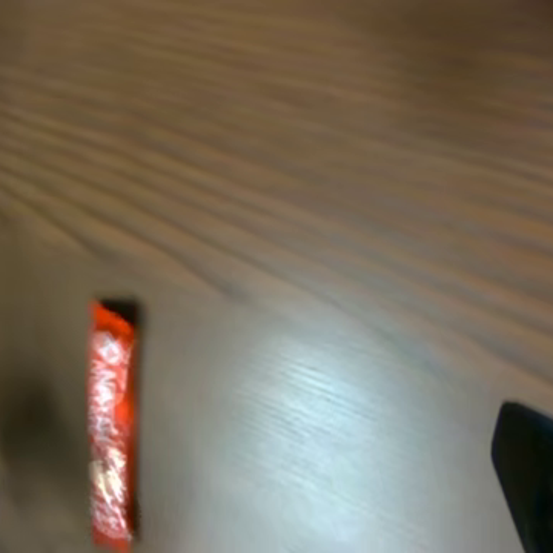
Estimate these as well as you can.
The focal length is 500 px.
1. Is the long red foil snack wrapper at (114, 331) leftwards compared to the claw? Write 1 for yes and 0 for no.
1
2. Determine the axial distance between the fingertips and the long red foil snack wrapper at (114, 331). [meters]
~0.164 meters
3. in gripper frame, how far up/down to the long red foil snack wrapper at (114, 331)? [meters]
down 0.071 meters
